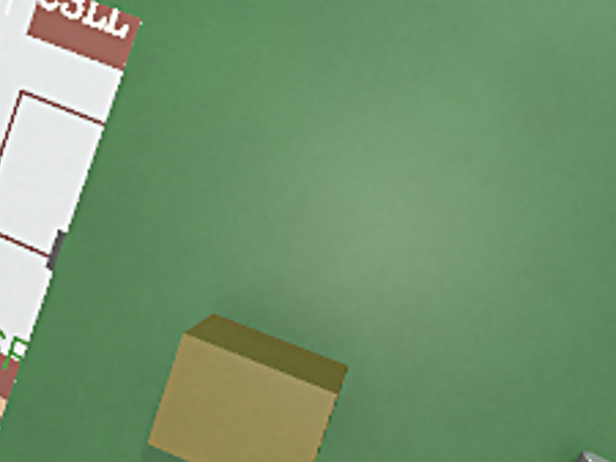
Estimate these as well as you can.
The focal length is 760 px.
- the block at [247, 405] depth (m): 0.269
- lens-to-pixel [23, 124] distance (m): 0.315
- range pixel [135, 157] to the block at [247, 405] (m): 0.111
